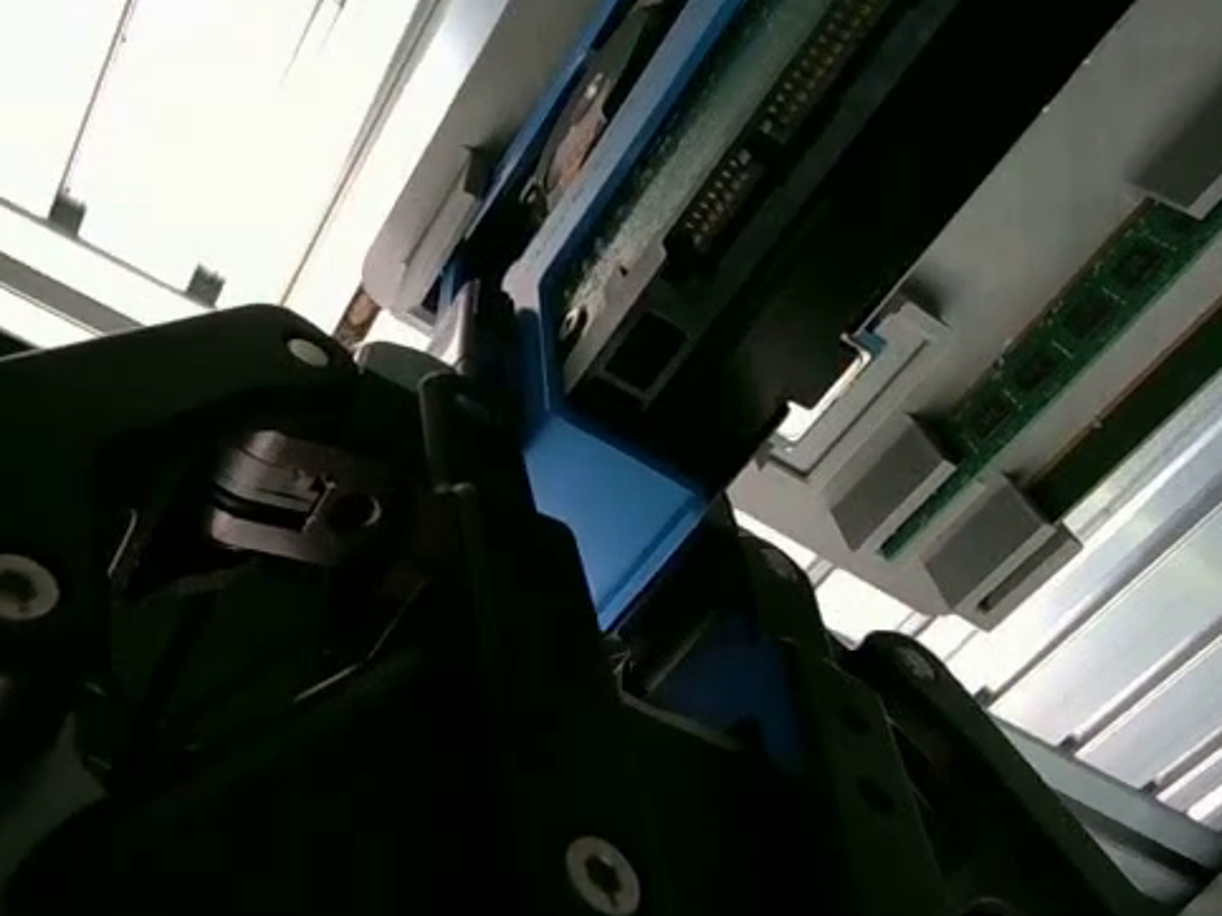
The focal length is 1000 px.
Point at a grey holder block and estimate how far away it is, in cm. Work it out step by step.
Pixel: (876, 494)
Opposite edges: (840, 529), (929, 440)
Apparent size = sqrt((929 - 840)^2 + (529 - 440)^2) = 126 px
Real size: about 3.4 cm
Distance = focal length * real size / apparent size = 1000 * 3.4 / 126 = 27.0 cm
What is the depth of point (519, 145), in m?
0.227
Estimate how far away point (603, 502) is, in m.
0.123
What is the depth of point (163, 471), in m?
0.093
